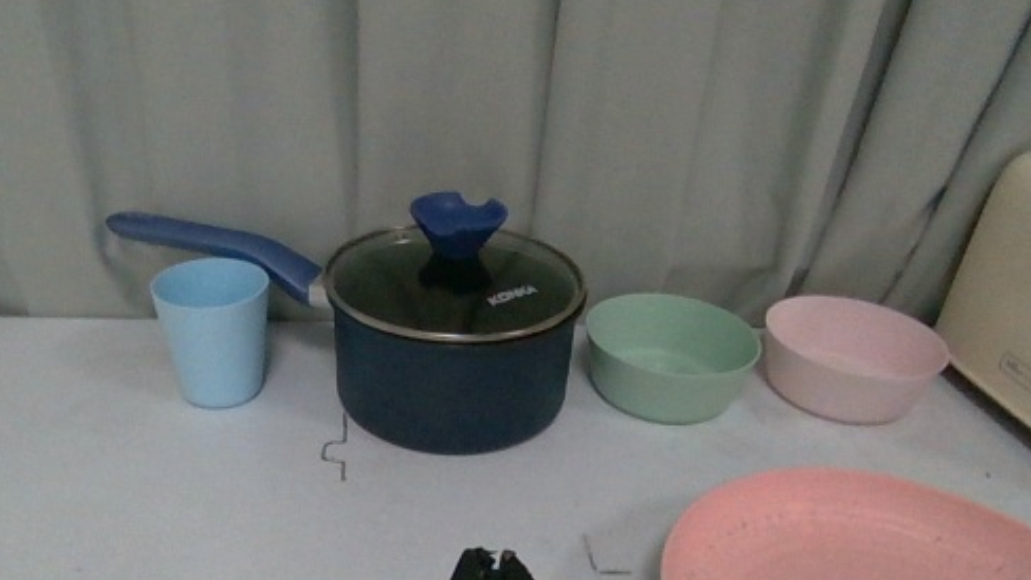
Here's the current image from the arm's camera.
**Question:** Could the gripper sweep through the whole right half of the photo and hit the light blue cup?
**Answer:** no

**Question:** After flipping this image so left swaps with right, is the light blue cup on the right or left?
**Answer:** right

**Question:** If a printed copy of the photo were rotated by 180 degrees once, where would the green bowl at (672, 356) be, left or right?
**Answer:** left

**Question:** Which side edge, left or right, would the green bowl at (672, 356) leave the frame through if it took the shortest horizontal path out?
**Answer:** right

